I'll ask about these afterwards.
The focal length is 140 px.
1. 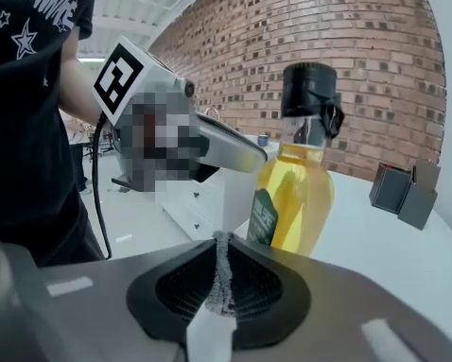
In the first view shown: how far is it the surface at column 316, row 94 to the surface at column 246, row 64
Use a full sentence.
The 3D distance between the surface at column 316, row 94 and the surface at column 246, row 64 comes to 103.1cm.
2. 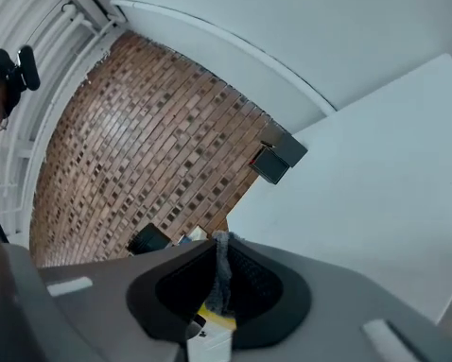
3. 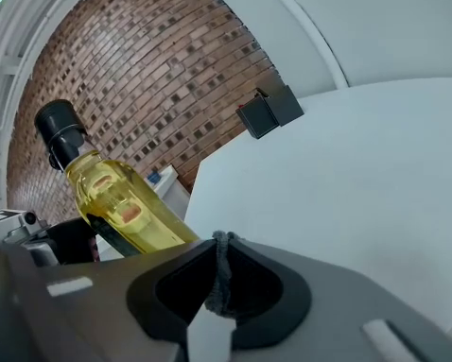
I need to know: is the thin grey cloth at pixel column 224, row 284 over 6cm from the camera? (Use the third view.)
yes
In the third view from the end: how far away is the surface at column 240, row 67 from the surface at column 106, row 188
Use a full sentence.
The direct distance between the surface at column 106, row 188 and the surface at column 240, row 67 works out to 222.3cm.
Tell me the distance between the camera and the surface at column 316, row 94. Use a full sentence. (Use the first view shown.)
Looking through the camera, the surface at column 316, row 94 is about 6.4cm away.
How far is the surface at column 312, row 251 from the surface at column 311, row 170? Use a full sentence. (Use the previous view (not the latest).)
The surface at column 311, row 170 lies at a distance from the surface at column 312, row 251 of about 22.0cm.
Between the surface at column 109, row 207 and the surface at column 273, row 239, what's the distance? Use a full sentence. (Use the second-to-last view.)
The distance separating the surface at column 109, row 207 and the surface at column 273, row 239 is roughly 108.7cm.
